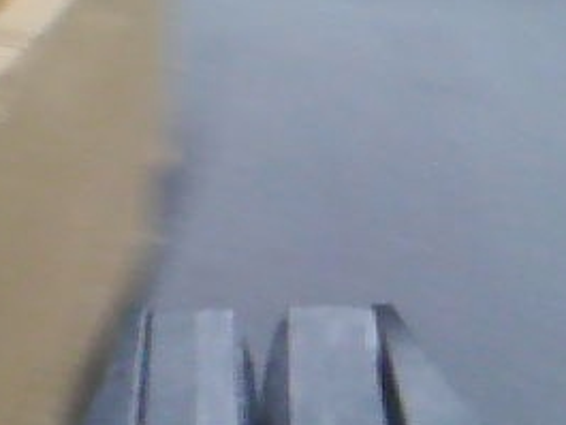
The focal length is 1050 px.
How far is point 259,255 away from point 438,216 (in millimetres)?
108

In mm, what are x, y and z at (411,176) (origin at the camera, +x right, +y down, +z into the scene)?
(76, -22, 636)

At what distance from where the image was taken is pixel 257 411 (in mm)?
96

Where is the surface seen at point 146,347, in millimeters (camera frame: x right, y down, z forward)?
(-13, 13, 103)

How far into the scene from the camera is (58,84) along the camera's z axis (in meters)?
0.322

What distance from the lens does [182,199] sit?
60.7 cm

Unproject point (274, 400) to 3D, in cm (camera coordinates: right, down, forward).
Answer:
(-0.1, 1.6, 9.6)

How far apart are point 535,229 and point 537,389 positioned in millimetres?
133

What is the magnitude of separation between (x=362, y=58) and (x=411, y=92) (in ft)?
0.211

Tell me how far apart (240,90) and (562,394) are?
334mm

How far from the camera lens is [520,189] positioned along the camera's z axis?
2.053 feet

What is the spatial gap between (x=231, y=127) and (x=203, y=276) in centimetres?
16.6

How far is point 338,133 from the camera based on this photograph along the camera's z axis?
67.7 centimetres

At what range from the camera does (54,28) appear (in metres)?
0.310

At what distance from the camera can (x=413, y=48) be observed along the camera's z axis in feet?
2.626

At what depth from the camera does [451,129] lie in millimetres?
687

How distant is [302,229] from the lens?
1.911ft

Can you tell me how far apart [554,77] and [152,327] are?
69.5cm
